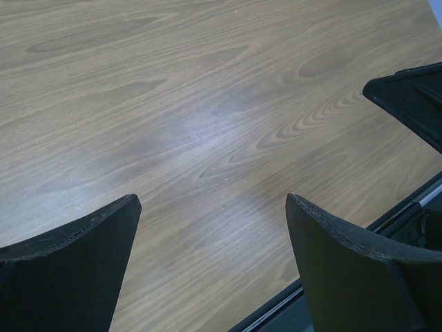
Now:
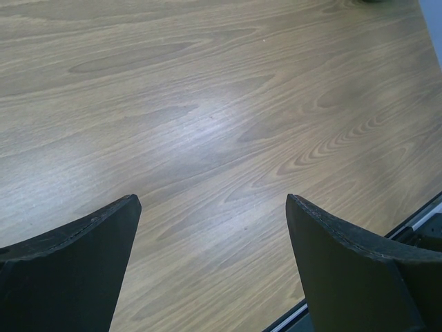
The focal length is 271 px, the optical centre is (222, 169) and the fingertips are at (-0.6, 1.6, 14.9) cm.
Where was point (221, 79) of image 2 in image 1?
[189, 52]
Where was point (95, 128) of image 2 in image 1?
[57, 107]
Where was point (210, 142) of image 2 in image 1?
[180, 117]
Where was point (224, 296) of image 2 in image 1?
[204, 277]
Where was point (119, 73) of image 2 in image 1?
[80, 51]
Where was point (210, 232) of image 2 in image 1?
[185, 209]
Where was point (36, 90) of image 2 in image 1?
out of view
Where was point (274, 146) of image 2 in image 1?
[252, 119]
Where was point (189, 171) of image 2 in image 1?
[158, 146]
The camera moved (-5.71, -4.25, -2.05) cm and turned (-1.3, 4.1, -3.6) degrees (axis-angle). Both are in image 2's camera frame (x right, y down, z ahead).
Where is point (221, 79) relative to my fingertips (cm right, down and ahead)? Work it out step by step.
Same point in image 1: (189, 52)
Lens distortion: small
With the camera's turn undone = (189, 52) rotated by (1.3, -4.1, 3.6) degrees = (176, 41)
Shift in x = 176 - 221 = -45 px
Pixels from centre = 176 - 222 = -46 px
Depth = (focal length · move right - pixels from centre · move ahead) / shift = (271 · (-5.71) - (-46) · (-2.05)) / (-45) = (-1547.41 - 94.3) / (-45) = -1641.71 / (-45) = 36.5 cm
Right of the camera = (x - centre x) · depth / focal length = (221 - 222) · 36.5 / 271 = -0.1 cm
Down from the camera = (y - centre y) · depth / focal length = (79 - 169) · 36.5 / 271 = -12.1 cm
Offset = (right, down, depth) - fingertips = (-0.1, -12.1, 36.5) - (-0.6, 1.6, 14.9) = (0.5, -13.7, 21.6) cm
Would the fingertips close on that exact spot? no
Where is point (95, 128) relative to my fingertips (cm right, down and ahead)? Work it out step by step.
Same point in image 1: (57, 107)
Lens distortion: small
With the camera's turn undone = (57, 107) rotated by (1.3, -4.1, 3.6) degrees = (33, 86)
Shift in x = 33 - 95 = -62 px
Pixels from centre = 33 - 222 = -189 px
Depth = (focal length · move right - pixels from centre · move ahead) / shift = (271 · (-5.71) - (-189) · (-2.05)) / (-62) = (-1547.41 - 387.45) / (-62) = -1934.86 / (-62) = 31.2 cm
Right of the camera = (x - centre x) · depth / focal length = (95 - 222) · 31.2 / 271 = -14.6 cm
Down from the camera = (y - centre y) · depth / focal length = (128 - 169) · 31.2 / 271 = -4.7 cm
Offset = (right, down, depth) - fingertips = (-14.6, -4.7, 31.2) - (-0.6, 1.6, 14.9) = (-14.0, -6.3, 16.3) cm
Would the fingertips close on that exact spot? no
